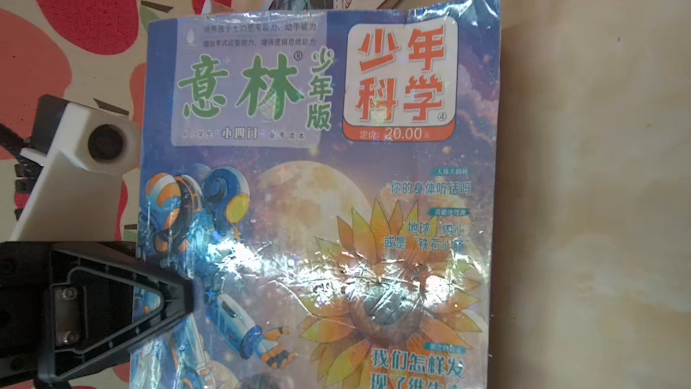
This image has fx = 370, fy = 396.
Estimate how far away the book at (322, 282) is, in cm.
17.3
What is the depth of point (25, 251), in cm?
16.7
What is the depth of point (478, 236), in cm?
14.9
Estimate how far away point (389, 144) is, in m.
0.16
